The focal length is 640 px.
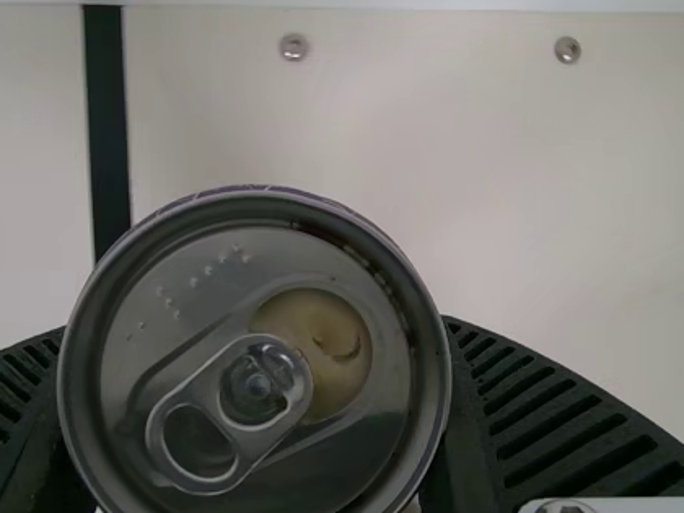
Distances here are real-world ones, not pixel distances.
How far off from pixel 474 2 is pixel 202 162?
6.01 inches

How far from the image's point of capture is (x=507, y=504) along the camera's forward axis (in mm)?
74

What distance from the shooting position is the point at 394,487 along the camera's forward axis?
0.088 m

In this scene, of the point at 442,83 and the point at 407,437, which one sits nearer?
the point at 407,437

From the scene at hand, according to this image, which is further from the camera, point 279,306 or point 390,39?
point 390,39

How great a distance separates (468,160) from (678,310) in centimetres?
13.4

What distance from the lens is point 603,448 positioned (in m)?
0.080

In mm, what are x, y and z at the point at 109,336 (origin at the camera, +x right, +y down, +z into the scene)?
(-33, 11, 89)

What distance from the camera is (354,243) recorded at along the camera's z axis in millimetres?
93

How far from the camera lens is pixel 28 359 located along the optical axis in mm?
100

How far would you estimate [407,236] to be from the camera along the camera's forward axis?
312 mm

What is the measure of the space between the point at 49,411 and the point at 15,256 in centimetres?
21.9

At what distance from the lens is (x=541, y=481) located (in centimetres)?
7.7

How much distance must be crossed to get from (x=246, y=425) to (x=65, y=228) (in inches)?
9.17

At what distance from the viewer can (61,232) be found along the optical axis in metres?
0.285

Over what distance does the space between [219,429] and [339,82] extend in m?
0.251

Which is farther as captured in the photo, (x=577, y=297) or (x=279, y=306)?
(x=577, y=297)

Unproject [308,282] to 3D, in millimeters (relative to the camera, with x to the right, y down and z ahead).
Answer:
(-5, 4, 92)

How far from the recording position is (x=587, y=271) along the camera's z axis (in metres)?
0.327

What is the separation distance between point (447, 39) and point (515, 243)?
106mm

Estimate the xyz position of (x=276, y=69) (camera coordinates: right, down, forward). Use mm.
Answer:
(-32, -88, 307)
